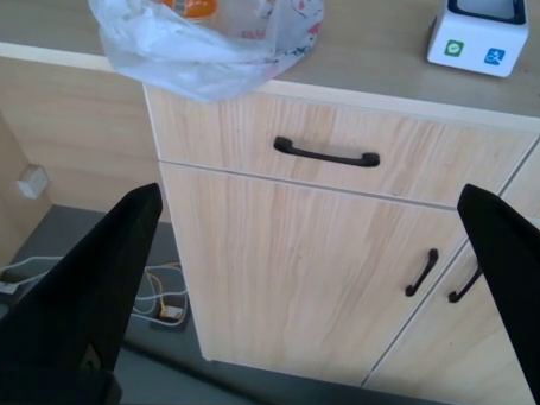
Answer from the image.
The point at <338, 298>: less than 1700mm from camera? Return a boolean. True
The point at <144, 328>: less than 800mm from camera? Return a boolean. False
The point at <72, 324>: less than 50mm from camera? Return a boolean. False
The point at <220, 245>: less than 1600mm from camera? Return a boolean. True
